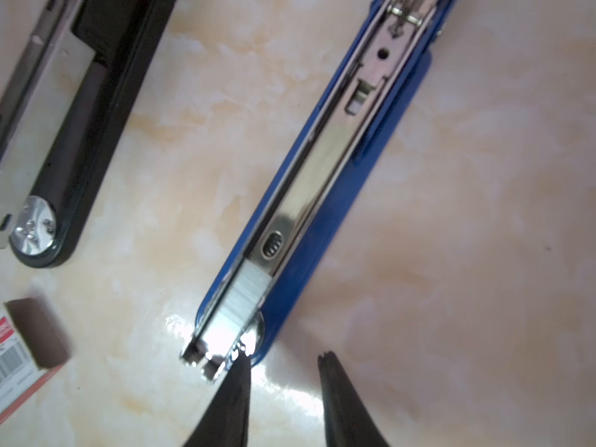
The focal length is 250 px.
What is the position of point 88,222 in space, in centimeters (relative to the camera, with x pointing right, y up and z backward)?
(-11.2, 0.1, -12.8)

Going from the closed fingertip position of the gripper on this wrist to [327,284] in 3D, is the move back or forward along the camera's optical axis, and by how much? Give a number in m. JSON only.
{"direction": "forward", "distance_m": 0.019}

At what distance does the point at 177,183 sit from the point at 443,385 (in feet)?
0.481

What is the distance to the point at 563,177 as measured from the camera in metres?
0.103

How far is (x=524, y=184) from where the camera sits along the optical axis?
0.343 ft

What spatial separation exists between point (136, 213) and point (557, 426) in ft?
0.660

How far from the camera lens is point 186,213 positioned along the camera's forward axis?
0.398 ft

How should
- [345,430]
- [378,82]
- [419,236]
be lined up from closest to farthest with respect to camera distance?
[345,430] → [378,82] → [419,236]

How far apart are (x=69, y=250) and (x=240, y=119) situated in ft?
0.366

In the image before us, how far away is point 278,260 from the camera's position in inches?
3.30

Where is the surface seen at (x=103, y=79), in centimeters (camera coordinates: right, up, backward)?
(-9.5, 6.6, -11.7)

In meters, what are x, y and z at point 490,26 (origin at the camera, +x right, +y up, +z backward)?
(0.079, 0.076, -0.107)

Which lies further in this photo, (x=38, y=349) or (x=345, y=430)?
(x=38, y=349)

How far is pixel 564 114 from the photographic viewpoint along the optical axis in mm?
104

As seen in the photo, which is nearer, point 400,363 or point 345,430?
point 345,430

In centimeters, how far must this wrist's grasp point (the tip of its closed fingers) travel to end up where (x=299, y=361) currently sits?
2.2

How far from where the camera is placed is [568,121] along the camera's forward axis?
10.3 cm

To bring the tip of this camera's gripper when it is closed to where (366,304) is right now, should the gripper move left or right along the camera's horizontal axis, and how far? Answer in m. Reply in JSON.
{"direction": "right", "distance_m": 0.036}

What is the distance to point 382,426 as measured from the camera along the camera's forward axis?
0.109 m

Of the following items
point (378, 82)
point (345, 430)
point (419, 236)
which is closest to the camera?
point (345, 430)

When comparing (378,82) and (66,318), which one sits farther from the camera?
(66,318)

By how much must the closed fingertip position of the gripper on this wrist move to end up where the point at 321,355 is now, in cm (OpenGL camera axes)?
(1.6, -0.5, -1.8)

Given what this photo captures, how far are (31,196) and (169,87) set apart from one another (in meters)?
0.088

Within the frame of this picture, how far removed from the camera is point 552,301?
10.3 centimetres

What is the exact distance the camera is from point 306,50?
116 millimetres

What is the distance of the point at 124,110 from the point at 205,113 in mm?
43

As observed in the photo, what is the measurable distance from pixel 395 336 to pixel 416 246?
3.8 cm
